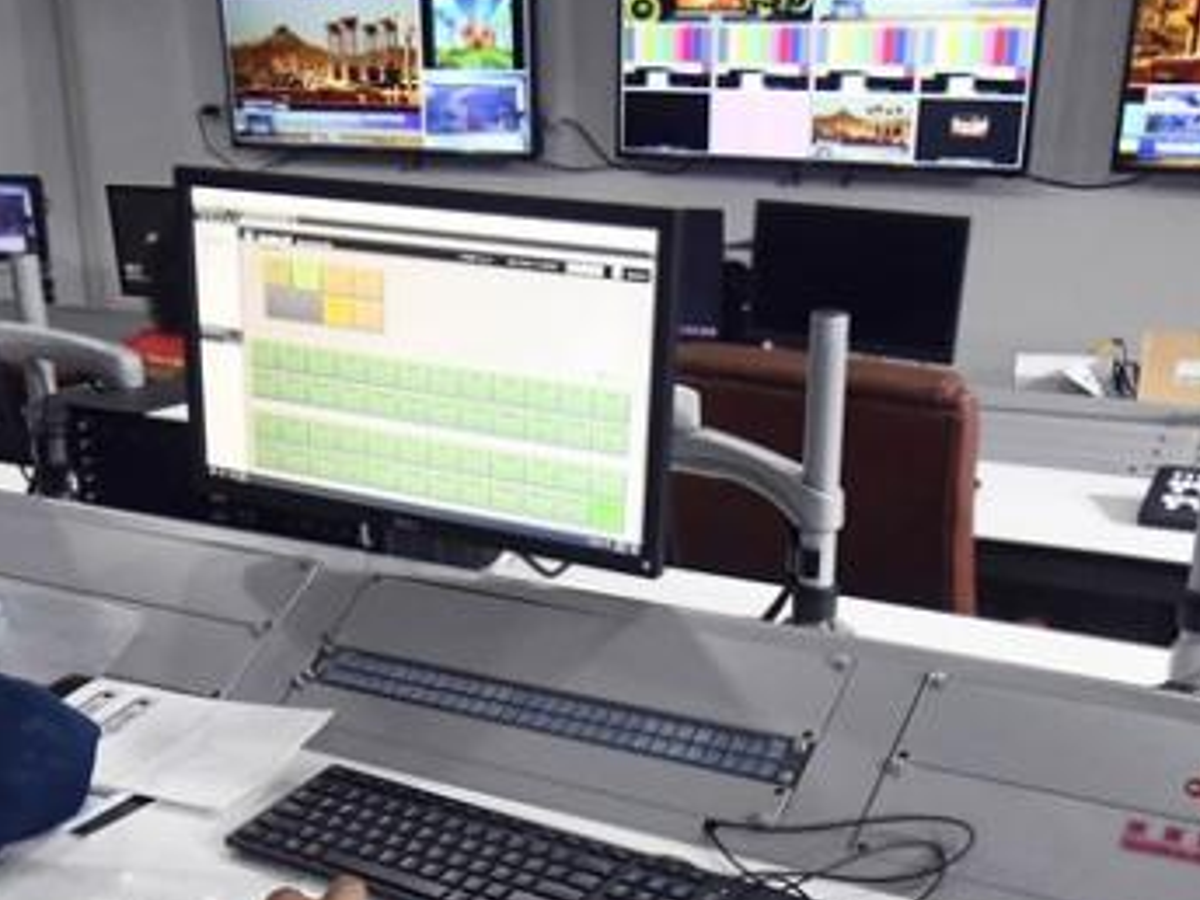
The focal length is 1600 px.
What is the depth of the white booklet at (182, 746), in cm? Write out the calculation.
Edge pixels: (65, 699), (316, 736)
Real size ≈ 22.6 cm
Apparent size = sqrt((316 - 65)^2 + (736 - 699)^2) = 254 px
Distance = focal length * real size / apparent size = 1600 * 22.6 / 254 = 142.4 cm
